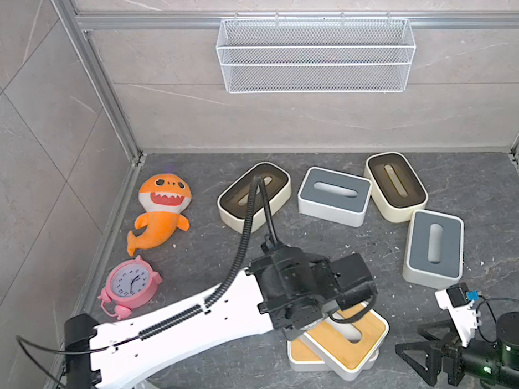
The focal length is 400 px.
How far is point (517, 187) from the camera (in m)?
1.155
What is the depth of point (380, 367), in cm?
83.3
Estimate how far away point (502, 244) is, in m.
1.030
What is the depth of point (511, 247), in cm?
102.4
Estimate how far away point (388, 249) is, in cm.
101.7
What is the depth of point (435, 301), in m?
0.660
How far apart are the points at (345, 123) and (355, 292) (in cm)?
76.1
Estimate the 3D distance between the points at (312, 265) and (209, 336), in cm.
15.2
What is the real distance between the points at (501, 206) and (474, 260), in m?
0.211
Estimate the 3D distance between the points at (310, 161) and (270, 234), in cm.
62.5
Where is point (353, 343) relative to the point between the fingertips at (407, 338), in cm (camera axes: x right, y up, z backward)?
-9.1, -2.6, -4.5
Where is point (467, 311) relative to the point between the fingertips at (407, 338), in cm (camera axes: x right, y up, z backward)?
7.9, 6.8, 6.7
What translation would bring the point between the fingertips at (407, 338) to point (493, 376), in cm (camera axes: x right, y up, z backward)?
10.6, -2.0, 9.9
